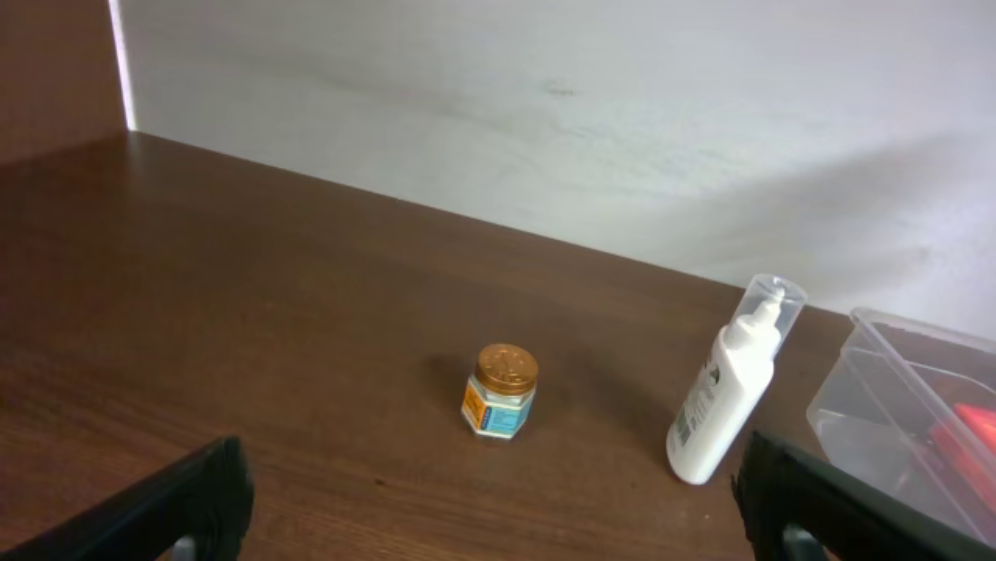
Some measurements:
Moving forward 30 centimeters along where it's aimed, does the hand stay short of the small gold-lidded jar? No
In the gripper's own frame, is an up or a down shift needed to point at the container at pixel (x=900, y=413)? Down
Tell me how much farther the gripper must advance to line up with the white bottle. 15.9 centimeters
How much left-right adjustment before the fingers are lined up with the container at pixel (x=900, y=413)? 24.8 centimeters right
